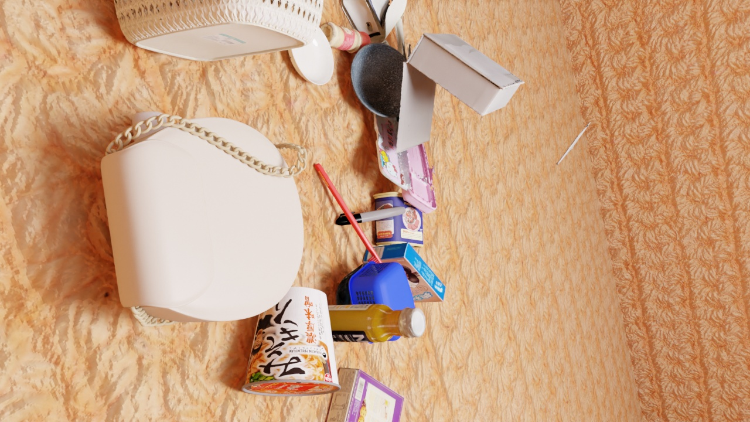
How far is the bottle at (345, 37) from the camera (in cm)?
94.0
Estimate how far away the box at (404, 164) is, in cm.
100.3
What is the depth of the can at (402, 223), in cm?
100.3
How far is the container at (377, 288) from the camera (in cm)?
83.0
